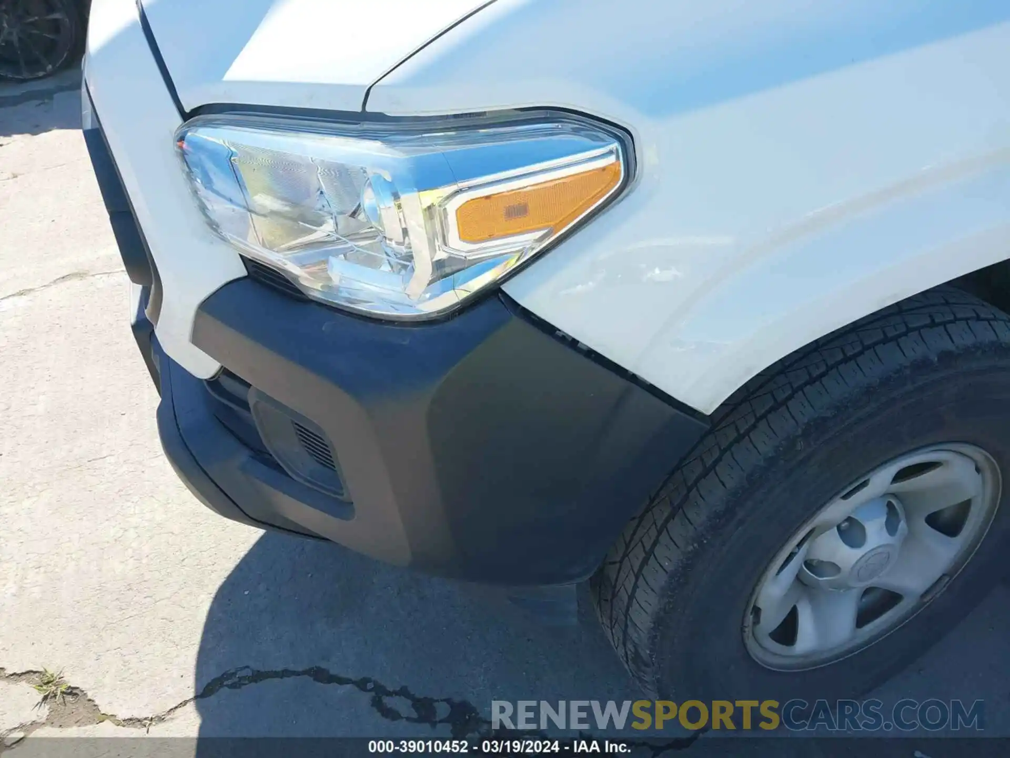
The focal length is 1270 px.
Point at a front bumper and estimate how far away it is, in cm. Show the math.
Pixel: (410, 428)
Endpoints: (148, 362), (653, 488)
Span in pixels = sqrt((653 - 148)**2 + (488 - 362)**2) = 520 px
Actual span ~ 65.0 cm
Depth = focal length * actual span / span in pixels = 1270 * 65.0 / 520 = 158.8 cm
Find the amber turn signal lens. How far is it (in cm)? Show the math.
Pixel: (536, 205)
Endpoints: (457, 229), (619, 179)
Span in pixels = sqrt((619 - 457)**2 + (229 - 179)**2) = 170 px
Actual span ~ 19.5 cm
Depth = focal length * actual span / span in pixels = 1270 * 19.5 / 170 = 145.7 cm
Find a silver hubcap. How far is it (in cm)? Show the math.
Pixel: (872, 558)
Endpoints: (751, 655), (990, 459)
Span in pixels = sqrt((990 - 751)**2 + (655 - 459)**2) = 309 px
Actual span ~ 46.5 cm
Depth = focal length * actual span / span in pixels = 1270 * 46.5 / 309 = 191.1 cm
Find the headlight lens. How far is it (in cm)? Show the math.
Pixel: (397, 199)
Endpoints: (200, 202), (618, 190)
Span in pixels = sqrt((618 - 200)**2 + (202 - 190)**2) = 418 px
Actual span ~ 48.9 cm
Depth = focal length * actual span / span in pixels = 1270 * 48.9 / 418 = 148.6 cm
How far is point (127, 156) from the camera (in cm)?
163.1
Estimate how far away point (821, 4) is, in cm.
146.8
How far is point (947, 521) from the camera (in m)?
1.96
